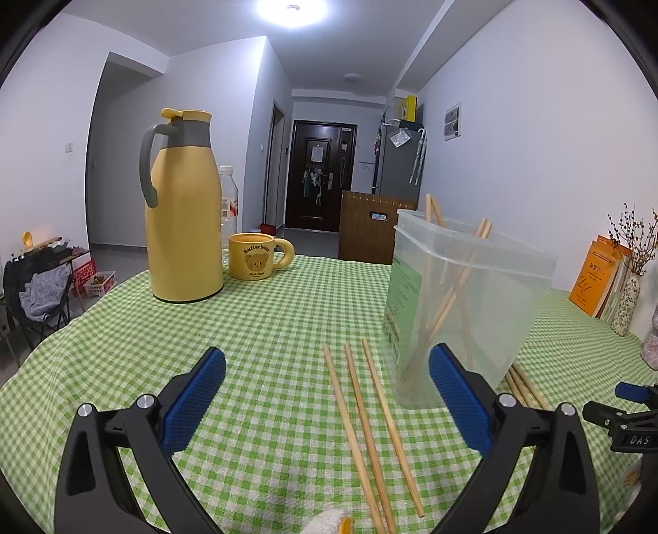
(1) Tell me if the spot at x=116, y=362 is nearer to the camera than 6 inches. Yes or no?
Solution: No.
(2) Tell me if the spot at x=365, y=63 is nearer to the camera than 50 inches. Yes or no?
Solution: No.
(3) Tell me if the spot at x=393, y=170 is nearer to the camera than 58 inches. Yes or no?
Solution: No.
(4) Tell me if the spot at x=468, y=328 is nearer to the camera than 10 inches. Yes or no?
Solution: Yes.
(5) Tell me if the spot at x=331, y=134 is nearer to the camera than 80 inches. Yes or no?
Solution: No.
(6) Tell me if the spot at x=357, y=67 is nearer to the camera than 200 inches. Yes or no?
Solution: Yes.
